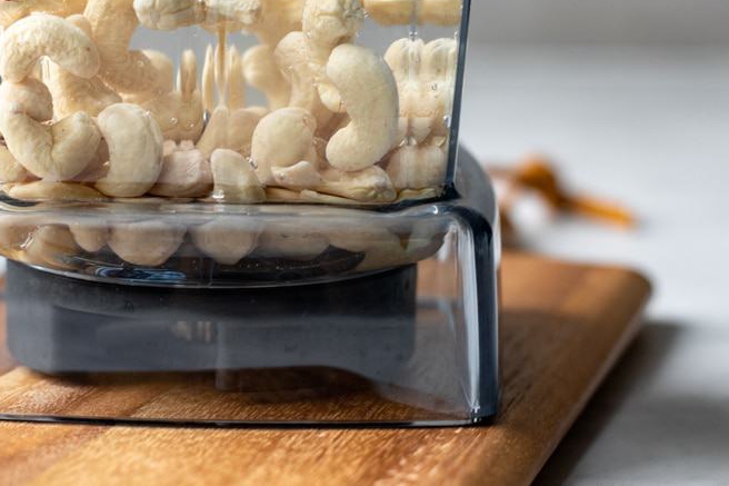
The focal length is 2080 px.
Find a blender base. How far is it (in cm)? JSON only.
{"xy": [209, 330], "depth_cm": 47.4}
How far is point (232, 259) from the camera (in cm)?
46.6
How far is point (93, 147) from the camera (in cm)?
46.6
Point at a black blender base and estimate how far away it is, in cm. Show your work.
Location: (212, 328)
Endpoints: (9, 325), (412, 328)
Size in the image = √((412 - 9)² + (328 - 325)²) = 403 px
Physical size ≈ 9.2 cm
Depth = focal length · physical size / size in the image = 2080 · 9.2 / 403 = 47.5 cm
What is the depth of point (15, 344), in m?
0.490
